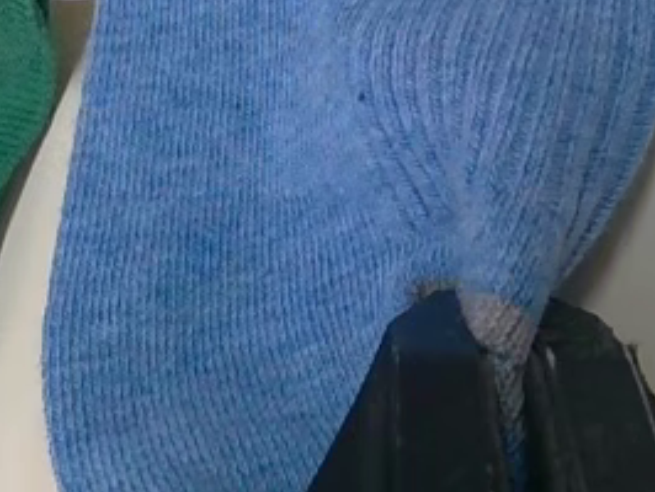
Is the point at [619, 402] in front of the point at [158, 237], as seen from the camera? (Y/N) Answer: Y
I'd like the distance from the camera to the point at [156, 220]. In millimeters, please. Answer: 119
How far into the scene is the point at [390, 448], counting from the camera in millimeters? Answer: 68
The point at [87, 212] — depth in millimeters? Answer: 123
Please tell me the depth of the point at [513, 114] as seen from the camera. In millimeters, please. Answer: 96
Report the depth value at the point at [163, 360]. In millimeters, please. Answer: 110
